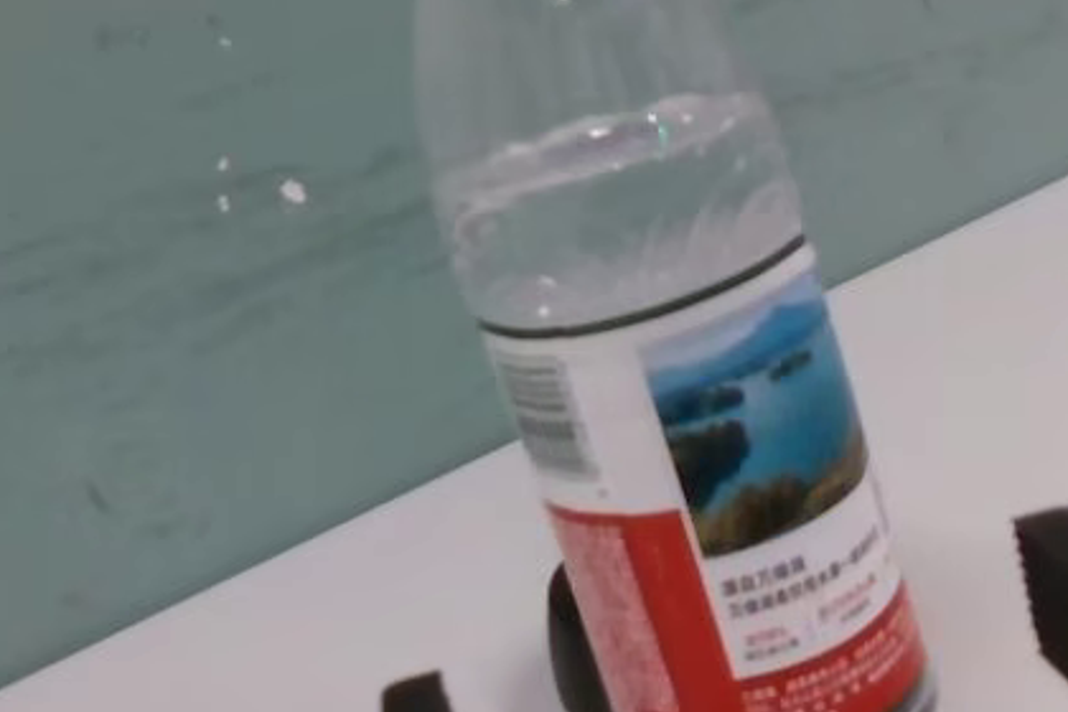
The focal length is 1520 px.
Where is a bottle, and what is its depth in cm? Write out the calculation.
Pixel: (614, 194)
Edges: (469, 302), (796, 206)
Apparent size = √((796 − 469)² + (302 − 206)²) = 341 px
Real size ≈ 6.0 cm
Distance = focal length × real size / apparent size = 1520 × 6.0 / 341 = 26.7 cm
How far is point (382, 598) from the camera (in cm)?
50.0
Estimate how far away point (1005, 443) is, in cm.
46.5
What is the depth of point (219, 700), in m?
0.468
